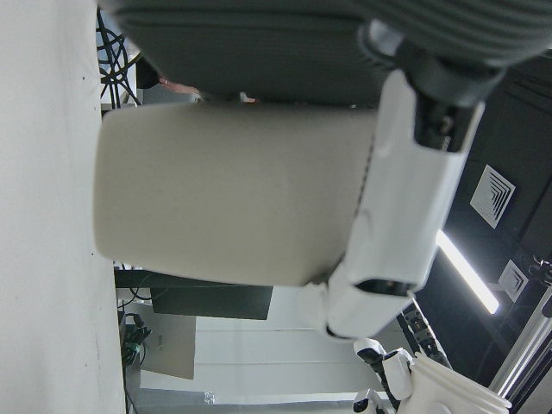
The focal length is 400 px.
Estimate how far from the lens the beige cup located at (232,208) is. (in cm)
10.0 cm or so.

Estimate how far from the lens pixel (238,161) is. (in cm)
10.1 cm or so.

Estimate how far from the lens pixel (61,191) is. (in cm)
44.0 cm or so.

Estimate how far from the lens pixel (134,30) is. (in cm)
8.0 cm or so.

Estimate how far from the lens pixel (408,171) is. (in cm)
7.6 cm or so.

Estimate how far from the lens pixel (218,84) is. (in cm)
9.9 cm or so.

